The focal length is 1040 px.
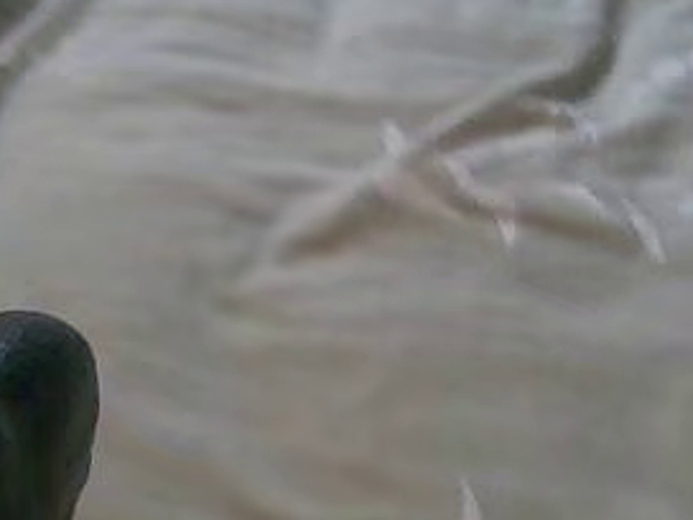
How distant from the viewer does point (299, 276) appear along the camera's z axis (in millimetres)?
393

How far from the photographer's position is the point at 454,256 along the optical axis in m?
0.397

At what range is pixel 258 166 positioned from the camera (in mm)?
439

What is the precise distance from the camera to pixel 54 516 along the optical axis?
0.303 ft

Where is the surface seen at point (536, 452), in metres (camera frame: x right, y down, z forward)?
(0.061, 0.063, 0.333)

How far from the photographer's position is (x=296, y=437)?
34.1cm

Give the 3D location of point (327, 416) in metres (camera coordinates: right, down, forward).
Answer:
(-0.008, 0.054, 0.346)

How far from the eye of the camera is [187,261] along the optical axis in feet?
1.318

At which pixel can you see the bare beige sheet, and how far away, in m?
[378, 169], 0.434 m

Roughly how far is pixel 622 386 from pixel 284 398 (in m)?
0.117

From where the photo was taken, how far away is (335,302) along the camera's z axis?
383mm

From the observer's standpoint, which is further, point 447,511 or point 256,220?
point 256,220

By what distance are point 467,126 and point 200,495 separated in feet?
0.688

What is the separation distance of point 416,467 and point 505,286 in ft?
0.287

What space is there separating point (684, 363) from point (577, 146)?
0.121 m

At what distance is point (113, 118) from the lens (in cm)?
46.5

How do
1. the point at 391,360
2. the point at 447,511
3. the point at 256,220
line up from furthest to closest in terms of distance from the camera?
the point at 256,220, the point at 391,360, the point at 447,511

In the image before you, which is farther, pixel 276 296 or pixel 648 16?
pixel 648 16
